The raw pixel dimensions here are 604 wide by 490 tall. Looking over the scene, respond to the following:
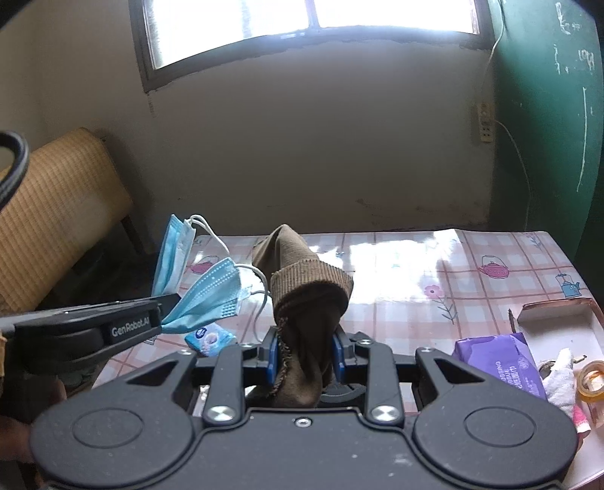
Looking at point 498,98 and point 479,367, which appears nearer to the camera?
point 479,367

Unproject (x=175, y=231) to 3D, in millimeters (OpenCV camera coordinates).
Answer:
(-98, -26, 198)

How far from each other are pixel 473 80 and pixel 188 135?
1.098 metres

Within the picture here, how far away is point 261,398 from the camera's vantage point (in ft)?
0.327

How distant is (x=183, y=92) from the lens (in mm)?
831

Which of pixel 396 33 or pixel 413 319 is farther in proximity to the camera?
pixel 396 33

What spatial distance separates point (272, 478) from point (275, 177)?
106.7 centimetres

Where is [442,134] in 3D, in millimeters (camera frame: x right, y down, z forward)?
(511, -486, 872)

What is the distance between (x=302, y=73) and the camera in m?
0.795

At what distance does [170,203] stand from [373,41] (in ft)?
3.386

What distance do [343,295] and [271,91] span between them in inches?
37.67

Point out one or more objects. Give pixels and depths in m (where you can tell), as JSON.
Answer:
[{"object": "pink checked table", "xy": [415, 287], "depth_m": 0.416}, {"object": "brown sock", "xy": [306, 298], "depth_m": 0.117}, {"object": "blue face mask", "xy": [204, 298], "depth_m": 0.171}, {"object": "open cardboard box", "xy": [559, 320]}, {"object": "wicker chair", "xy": [64, 211]}, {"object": "small blue packet", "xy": [210, 339], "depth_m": 0.362}]

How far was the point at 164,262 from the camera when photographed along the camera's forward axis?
18.6cm

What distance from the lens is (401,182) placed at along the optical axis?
3.306 ft

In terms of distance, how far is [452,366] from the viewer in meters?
0.076

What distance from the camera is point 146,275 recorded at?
1240 mm

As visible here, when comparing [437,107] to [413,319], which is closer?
[413,319]

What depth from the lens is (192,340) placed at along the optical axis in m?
0.363
